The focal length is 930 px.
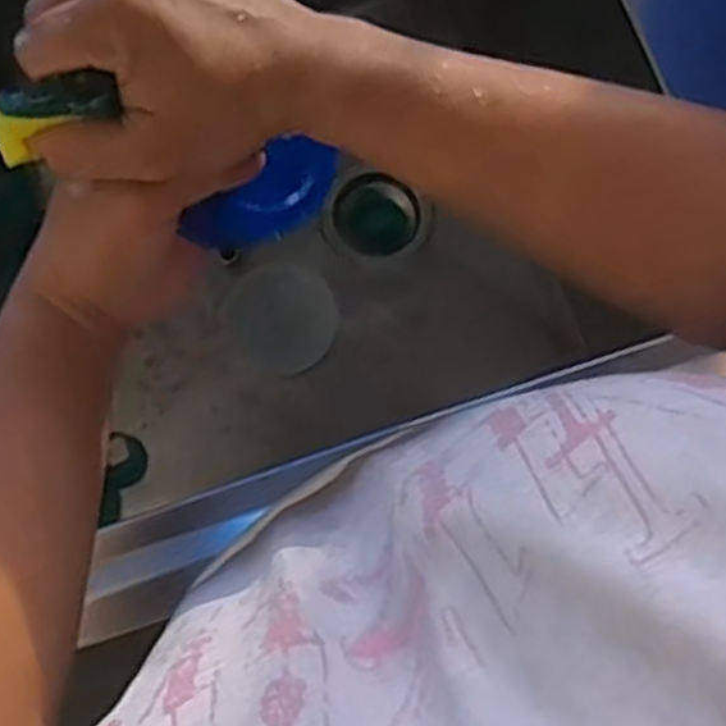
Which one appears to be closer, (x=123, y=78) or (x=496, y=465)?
(x=496, y=465)

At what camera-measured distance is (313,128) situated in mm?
350

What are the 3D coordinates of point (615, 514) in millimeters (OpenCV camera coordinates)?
(58, 34, 223)

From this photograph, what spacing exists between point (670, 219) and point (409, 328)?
556 mm

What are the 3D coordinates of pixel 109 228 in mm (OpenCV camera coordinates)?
(-97, -52, 351)

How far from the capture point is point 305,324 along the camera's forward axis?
90.1cm

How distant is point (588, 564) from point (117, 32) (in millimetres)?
229

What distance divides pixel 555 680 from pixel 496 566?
32 mm

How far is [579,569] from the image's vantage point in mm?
217

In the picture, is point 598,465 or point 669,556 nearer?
point 669,556

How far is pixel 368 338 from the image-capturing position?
0.89 m

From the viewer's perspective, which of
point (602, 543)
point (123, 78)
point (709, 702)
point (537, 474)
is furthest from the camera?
point (123, 78)

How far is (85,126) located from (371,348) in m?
0.58

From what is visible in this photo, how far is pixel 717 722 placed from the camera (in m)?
0.19

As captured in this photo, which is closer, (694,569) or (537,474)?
(694,569)

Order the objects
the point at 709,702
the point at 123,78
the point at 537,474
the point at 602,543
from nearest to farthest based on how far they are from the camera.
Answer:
the point at 709,702 → the point at 602,543 → the point at 537,474 → the point at 123,78

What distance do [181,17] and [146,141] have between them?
0.05 m

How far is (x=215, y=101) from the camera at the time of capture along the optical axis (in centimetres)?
33.1

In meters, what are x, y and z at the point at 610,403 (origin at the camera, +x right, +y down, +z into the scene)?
(0.065, 0.010, 0.252)

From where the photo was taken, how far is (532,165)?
337mm

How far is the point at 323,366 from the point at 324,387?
19mm

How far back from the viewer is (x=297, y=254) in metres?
0.92

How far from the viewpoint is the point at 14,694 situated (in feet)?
1.06
